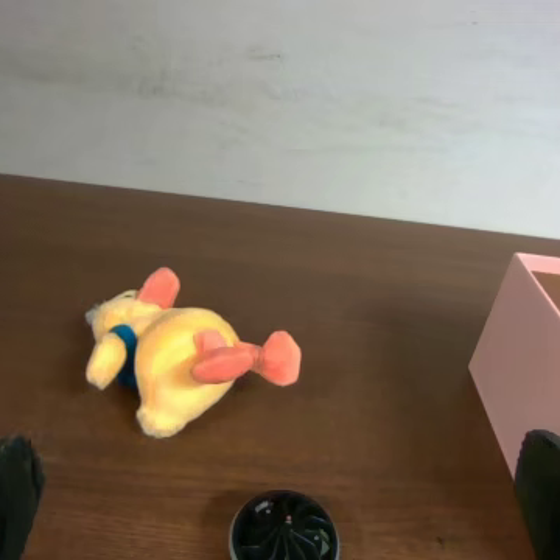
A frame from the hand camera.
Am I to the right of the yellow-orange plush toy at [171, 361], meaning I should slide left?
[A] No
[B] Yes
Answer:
B
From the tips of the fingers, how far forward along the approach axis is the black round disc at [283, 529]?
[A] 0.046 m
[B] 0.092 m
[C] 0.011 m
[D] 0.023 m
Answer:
B
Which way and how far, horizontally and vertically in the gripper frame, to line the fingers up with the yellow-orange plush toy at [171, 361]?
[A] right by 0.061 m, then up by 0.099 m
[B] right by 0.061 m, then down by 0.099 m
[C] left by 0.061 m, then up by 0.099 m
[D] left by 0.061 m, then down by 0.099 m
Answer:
D
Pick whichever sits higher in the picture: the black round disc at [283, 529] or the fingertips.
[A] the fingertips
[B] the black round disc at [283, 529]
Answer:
A
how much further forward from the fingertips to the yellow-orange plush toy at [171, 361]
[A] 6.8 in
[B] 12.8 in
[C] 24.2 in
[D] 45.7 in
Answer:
A
